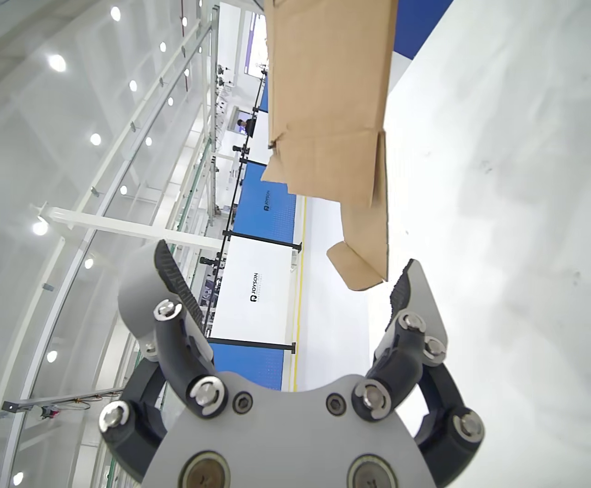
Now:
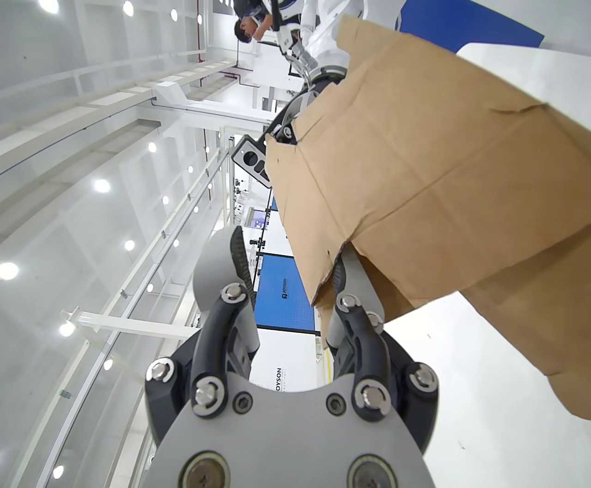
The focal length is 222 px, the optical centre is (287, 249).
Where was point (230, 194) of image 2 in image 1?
[211, 86]
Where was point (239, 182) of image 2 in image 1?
[223, 69]
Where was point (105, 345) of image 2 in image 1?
[82, 242]
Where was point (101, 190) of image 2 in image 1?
[57, 68]
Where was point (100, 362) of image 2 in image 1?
[79, 258]
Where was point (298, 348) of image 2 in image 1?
[275, 259]
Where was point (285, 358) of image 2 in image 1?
[262, 266]
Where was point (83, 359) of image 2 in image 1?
[61, 256]
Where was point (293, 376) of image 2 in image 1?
[268, 281]
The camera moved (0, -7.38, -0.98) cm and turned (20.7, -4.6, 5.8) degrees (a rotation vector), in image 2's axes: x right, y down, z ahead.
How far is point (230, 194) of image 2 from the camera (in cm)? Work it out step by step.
Same point in image 1: (211, 86)
Lens distortion: too large to triangulate
Depth by eye: about 709.0 cm
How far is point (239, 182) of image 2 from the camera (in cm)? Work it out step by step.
Same point in image 1: (223, 69)
Lens distortion: too large to triangulate
Depth by eye: about 706.8 cm
